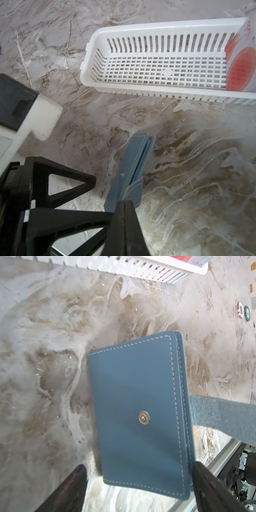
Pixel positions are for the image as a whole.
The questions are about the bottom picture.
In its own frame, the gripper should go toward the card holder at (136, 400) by 1 mm to the left and 36 mm up.
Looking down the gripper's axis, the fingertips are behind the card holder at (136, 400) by 27 mm.
